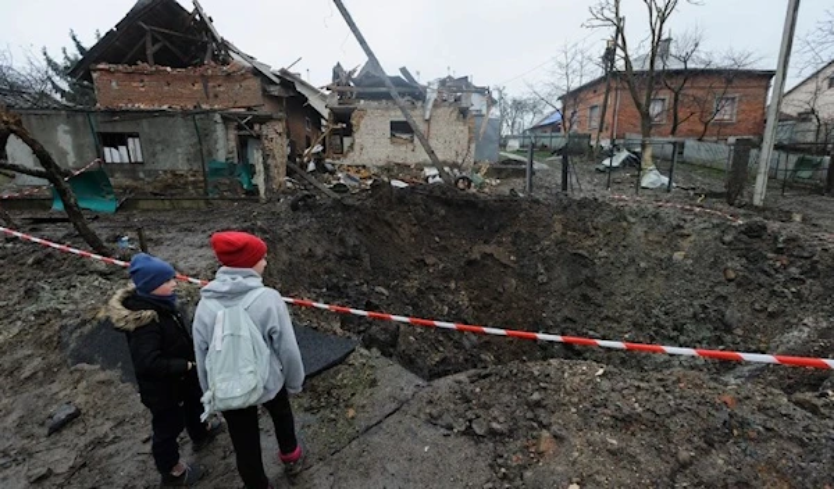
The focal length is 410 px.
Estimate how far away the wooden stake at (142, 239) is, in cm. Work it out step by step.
Endpoints: (138, 226), (144, 252)
Real size ≈ 35.5 cm
Apparent size = √((144 − 138)² + (252 − 226)²) = 27 px
Distance = focal length × real size ÷ apparent size = 410 × 35.5 ÷ 27 = 539.1 cm
